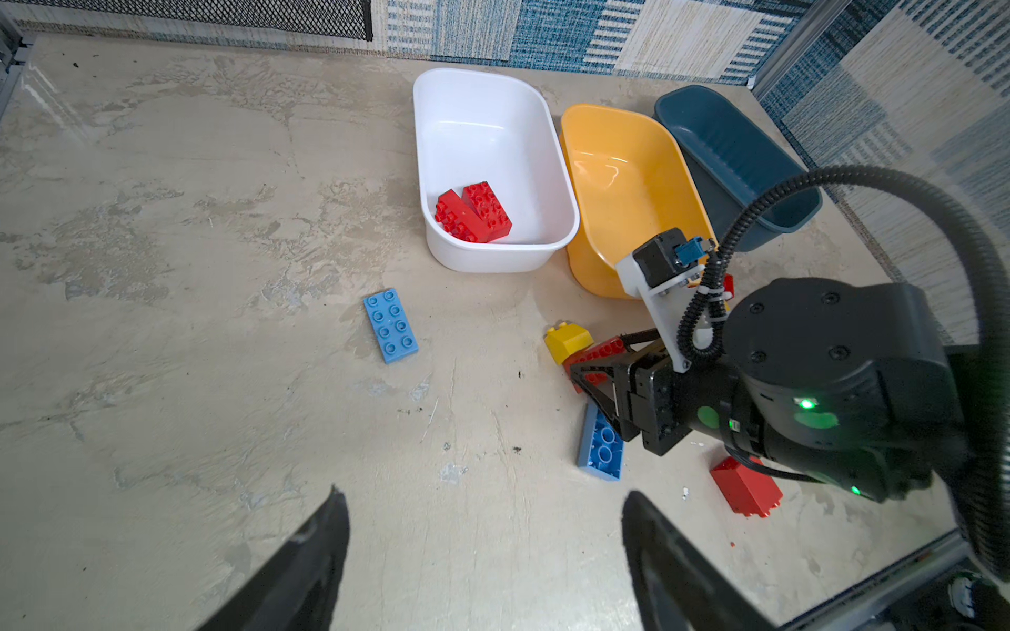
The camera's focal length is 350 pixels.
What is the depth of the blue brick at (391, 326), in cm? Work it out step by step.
Actual size: about 6.4 cm
Edge pixels: (378, 293), (403, 357)
Size in the image = sqrt((403 - 378)^2 + (357 - 293)^2) = 69 px
Depth = focal length * actual size / size in the image = 350 * 6.4 / 69 = 32.5 cm
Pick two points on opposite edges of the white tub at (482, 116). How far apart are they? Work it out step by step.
Actual size: about 17.2 cm
Edge pixels: (418, 174), (564, 163)
Size in the image = sqrt((564 - 418)^2 + (174 - 163)^2) = 146 px
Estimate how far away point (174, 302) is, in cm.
30.8
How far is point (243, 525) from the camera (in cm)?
25.4
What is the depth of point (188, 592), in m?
0.233
